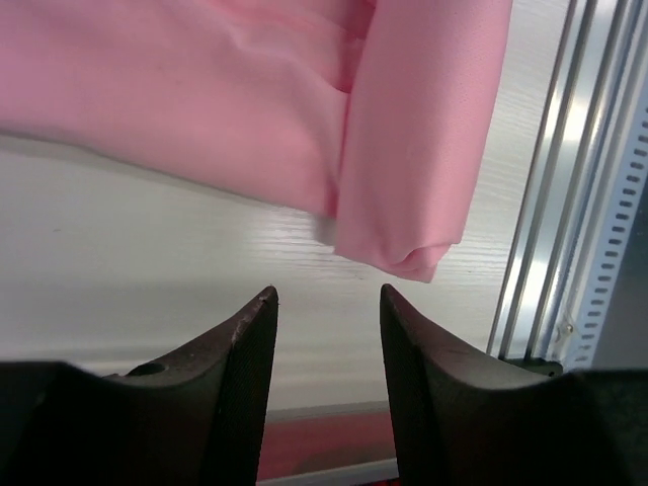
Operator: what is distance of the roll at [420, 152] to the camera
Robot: 18.4 centimeters
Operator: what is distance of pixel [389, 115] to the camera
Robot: 19.2 centimeters
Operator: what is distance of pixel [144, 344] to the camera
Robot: 21.8 centimeters
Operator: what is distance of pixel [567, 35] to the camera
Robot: 27.7 centimeters
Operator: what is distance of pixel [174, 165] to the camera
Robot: 20.2 centimeters
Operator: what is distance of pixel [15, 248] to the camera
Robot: 18.5 centimeters
